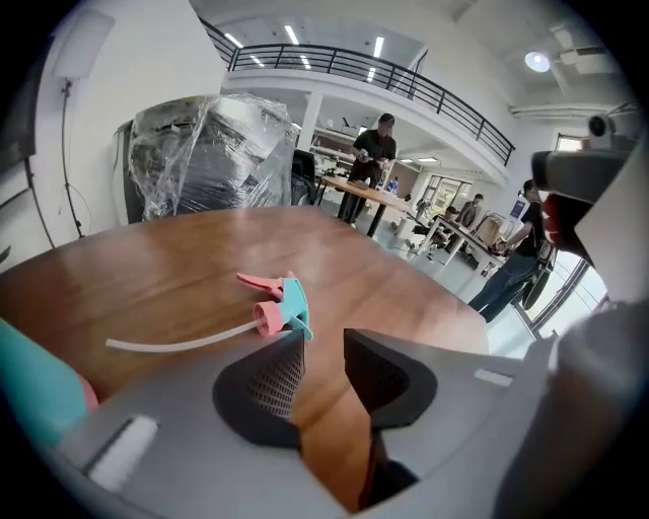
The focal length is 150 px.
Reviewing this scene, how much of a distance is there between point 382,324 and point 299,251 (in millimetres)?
173

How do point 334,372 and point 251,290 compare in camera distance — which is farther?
point 251,290

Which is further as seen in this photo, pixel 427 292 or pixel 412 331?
pixel 427 292

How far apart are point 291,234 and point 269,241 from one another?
0.056 metres

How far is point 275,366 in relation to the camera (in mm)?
68

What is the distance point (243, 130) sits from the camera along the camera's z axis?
0.333m

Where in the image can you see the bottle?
(35, 385)

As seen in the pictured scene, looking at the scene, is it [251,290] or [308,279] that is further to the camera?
[308,279]

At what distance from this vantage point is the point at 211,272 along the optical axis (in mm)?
169

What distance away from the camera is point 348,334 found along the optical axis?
95 millimetres

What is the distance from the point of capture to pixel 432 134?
2.408 m

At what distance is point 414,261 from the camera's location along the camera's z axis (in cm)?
229.0

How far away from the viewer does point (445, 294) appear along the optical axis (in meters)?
0.278

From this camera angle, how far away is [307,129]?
2.767 meters

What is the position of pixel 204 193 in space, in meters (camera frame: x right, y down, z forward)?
(-0.363, -0.188, 0.376)

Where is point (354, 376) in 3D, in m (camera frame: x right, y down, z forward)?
(0.019, 0.078, 0.082)

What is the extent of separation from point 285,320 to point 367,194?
4.403ft

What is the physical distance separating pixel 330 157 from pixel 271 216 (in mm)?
3827
